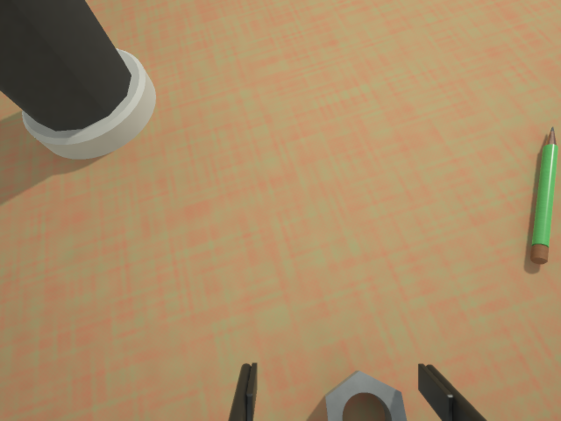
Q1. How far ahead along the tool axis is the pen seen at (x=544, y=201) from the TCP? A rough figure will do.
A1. Estimated 0.04 meters.

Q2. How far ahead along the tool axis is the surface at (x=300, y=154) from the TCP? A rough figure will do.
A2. Estimated 0.08 meters.

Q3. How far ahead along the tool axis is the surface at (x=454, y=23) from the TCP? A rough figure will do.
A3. Estimated 0.12 meters.

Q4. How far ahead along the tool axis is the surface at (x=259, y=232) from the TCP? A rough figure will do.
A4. Estimated 0.06 meters.

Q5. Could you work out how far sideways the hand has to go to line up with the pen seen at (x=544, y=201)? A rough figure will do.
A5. Roughly 0.12 meters right for the pen seen at (x=544, y=201).

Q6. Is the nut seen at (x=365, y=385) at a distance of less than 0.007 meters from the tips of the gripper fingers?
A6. no

